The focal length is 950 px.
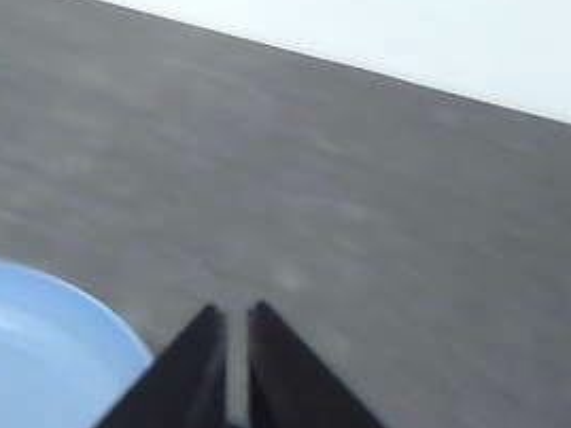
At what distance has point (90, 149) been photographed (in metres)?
0.59

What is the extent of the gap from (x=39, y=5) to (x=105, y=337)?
1.356ft

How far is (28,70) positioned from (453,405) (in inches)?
14.73

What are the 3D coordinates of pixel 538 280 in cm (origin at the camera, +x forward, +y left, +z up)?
(55.9, -14.2, -3.7)

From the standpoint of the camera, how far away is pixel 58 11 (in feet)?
2.46

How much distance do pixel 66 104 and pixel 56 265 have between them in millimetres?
170

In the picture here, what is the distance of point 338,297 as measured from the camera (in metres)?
0.52

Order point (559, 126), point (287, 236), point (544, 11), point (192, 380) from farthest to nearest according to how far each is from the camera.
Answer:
point (559, 126)
point (544, 11)
point (287, 236)
point (192, 380)

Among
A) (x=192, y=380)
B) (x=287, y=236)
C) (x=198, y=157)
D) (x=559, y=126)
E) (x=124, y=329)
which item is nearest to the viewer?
(x=192, y=380)

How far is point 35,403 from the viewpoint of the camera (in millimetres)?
415

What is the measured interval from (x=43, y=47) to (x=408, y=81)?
280 mm

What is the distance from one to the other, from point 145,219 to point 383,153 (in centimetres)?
18.4

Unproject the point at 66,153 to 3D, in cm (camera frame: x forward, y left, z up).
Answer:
(58.3, 13.5, 3.7)

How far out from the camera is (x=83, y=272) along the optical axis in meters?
0.50

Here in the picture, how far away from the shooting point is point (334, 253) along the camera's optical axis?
54.7 cm

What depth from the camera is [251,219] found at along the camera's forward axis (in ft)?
1.83

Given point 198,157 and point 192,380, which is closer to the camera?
point 192,380

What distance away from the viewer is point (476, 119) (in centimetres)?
71.2

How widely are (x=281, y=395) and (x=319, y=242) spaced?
0.46 m

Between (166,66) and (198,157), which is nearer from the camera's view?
(198,157)

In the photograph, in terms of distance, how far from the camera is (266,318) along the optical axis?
0.12 m

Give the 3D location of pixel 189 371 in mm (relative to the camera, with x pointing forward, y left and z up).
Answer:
(101, 10, -16)
